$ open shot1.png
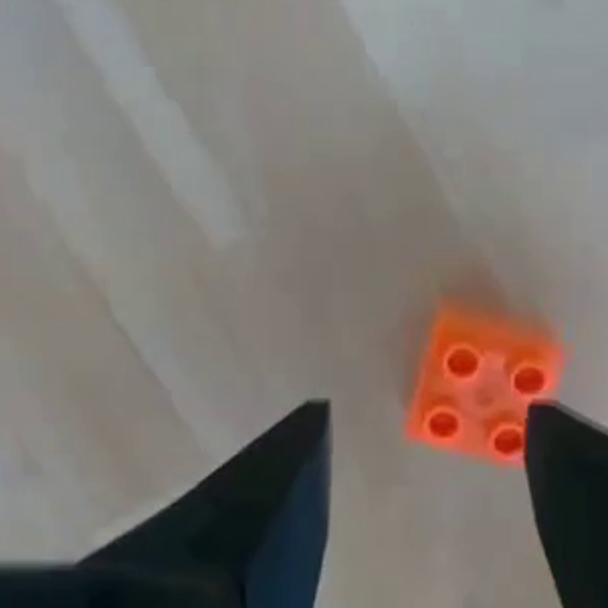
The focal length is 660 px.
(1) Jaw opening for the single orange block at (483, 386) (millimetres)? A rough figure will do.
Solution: About 30 millimetres
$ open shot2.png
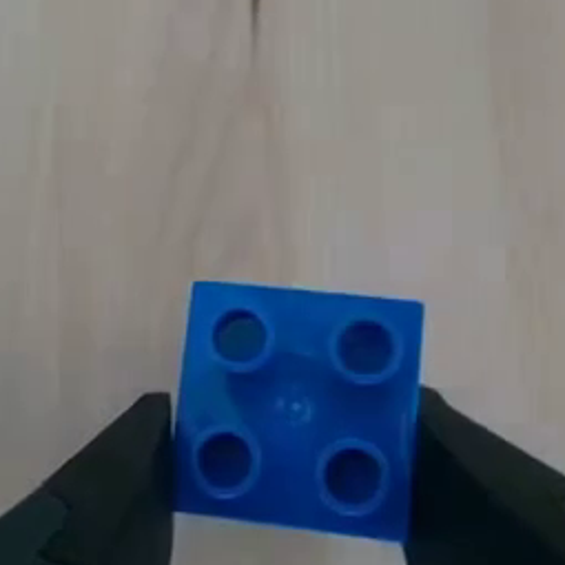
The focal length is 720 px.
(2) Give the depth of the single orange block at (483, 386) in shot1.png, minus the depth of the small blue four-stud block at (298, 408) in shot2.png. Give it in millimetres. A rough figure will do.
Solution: 73 millimetres
